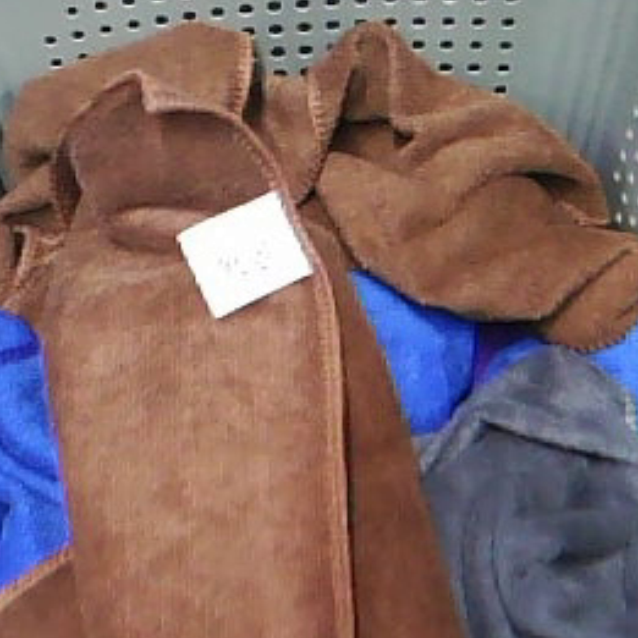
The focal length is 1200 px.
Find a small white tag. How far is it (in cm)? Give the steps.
Position in the image: (243, 253)
Edge pixels: (225, 212), (264, 294)
Apparent span = √((264 − 225)² + (294 − 212)²) = 91 px
Physical span ≈ 2.6 cm
Distance from the camera = focal length × physical span / apparent span = 1200 × 2.6 / 91 = 34.3 cm
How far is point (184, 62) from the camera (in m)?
0.431
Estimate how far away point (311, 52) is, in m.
0.450
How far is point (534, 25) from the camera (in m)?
0.426
